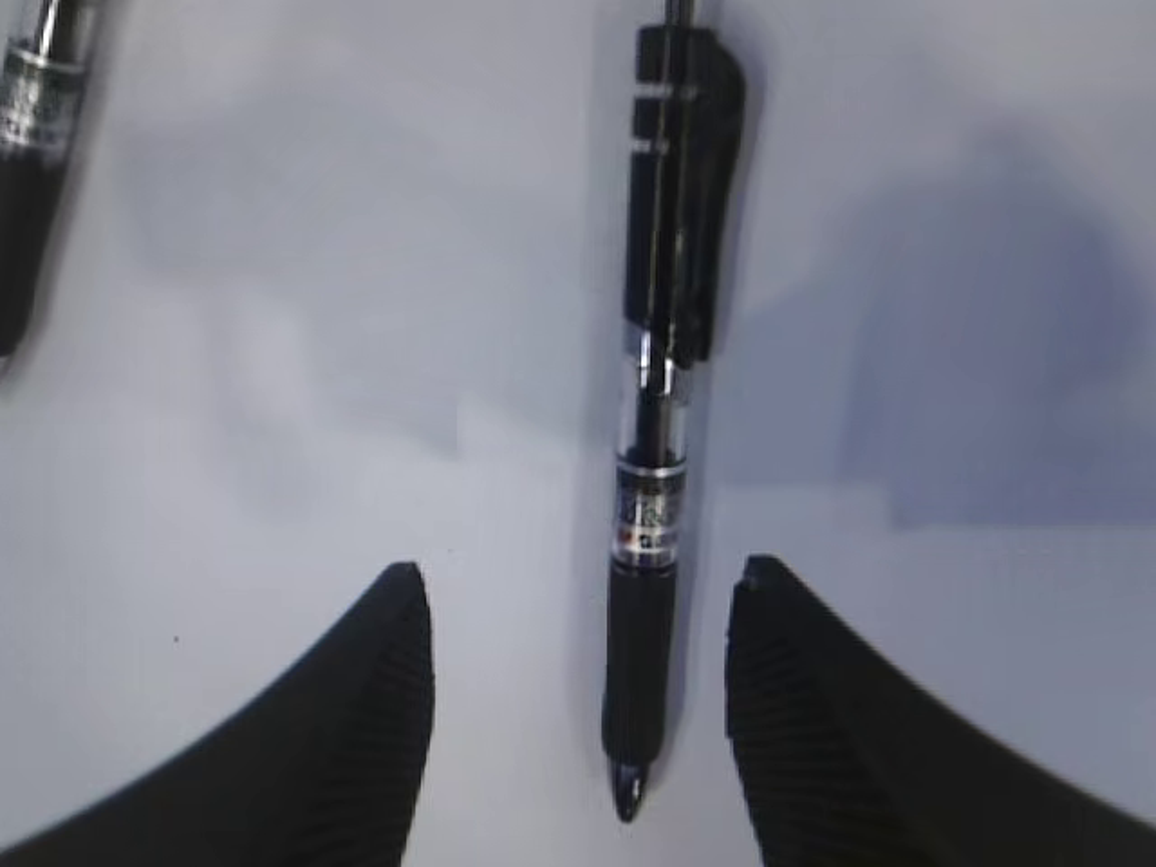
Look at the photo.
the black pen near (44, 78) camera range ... 15 centimetres
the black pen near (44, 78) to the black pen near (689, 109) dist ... 11 centimetres
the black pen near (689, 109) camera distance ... 13 centimetres
